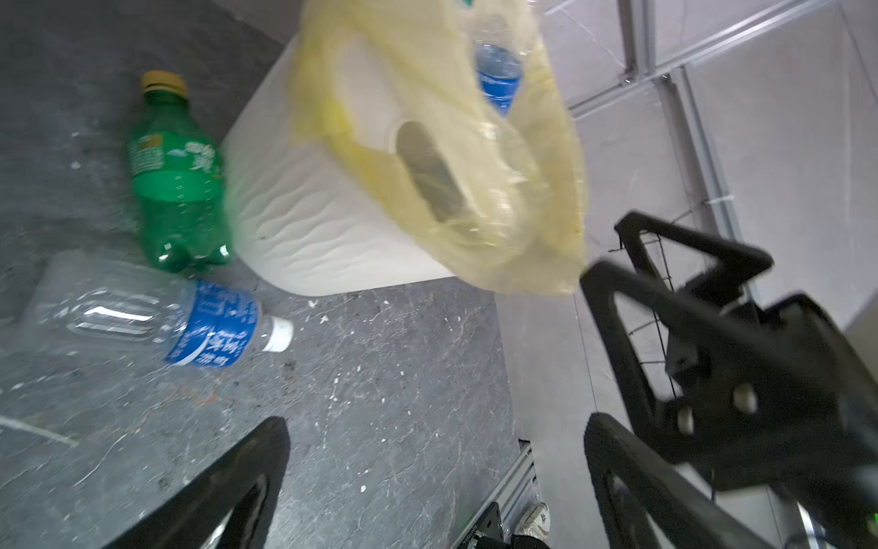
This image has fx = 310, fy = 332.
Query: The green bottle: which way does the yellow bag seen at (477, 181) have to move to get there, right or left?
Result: left
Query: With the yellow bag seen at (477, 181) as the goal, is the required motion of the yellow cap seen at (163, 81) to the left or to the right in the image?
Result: right
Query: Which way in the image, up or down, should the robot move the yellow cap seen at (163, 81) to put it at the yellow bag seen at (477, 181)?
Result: down
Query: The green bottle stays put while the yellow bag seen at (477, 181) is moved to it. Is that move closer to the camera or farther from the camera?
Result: farther
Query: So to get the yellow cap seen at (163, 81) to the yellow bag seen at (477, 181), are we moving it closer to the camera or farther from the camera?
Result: closer
